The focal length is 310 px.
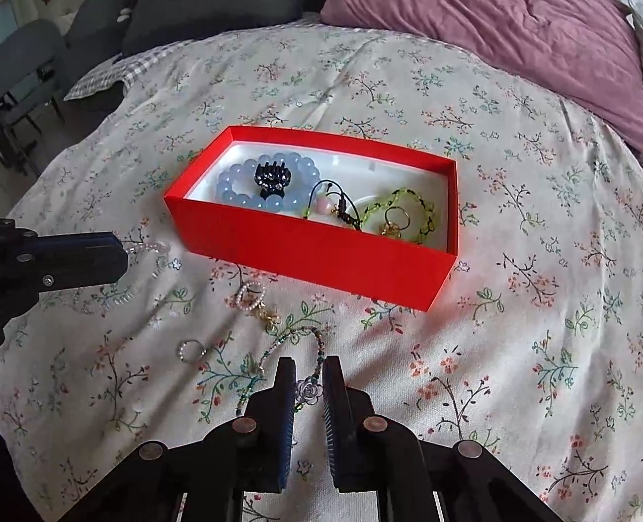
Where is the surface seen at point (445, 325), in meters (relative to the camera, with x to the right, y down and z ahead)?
(0.077, 0.038, 0.174)

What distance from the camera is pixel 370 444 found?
0.070 meters

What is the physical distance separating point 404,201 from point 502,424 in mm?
152

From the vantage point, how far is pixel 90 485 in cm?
10.9

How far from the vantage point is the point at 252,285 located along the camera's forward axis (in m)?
0.199

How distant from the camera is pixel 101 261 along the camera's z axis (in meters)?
0.105

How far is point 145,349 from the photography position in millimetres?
172

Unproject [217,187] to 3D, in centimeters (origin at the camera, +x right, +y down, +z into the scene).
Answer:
(-7.2, -5.2, 20.1)

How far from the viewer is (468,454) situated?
0.061 m

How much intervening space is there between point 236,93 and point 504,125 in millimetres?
346

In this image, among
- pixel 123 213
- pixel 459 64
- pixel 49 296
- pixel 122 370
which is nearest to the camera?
pixel 122 370

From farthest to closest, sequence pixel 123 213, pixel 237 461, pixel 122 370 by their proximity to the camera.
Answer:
pixel 123 213 > pixel 122 370 > pixel 237 461

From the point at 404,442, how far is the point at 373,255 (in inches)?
4.15

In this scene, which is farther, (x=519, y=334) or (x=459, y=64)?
(x=459, y=64)

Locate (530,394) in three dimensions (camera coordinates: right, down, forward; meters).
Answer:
(0.132, 0.079, 0.145)

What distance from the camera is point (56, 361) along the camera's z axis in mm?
158

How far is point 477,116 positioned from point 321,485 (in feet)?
1.281

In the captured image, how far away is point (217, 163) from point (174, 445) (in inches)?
7.75

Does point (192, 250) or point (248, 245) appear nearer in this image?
point (248, 245)

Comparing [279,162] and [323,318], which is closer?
[323,318]

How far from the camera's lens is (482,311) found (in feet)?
0.582

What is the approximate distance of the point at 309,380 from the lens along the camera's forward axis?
164mm

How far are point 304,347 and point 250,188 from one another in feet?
0.366
